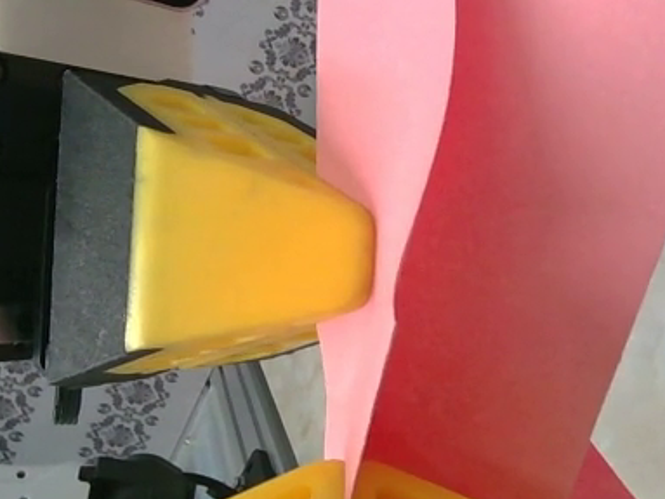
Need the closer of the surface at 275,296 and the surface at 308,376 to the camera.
Out of the surface at 275,296 and the surface at 308,376, closest to the camera is the surface at 275,296.
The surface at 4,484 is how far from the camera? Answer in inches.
The z-distance from the camera to the surface at 4,484 is 16.5 inches.
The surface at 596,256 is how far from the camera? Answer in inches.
The camera sees the surface at 596,256 at a depth of 3.1 inches.
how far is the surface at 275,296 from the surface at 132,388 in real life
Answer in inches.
Measured point to point, the surface at 132,388 and the surface at 275,296 are 28.1 inches apart.
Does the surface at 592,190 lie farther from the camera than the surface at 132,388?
no
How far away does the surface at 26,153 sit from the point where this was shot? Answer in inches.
The camera sees the surface at 26,153 at a depth of 5.1 inches.
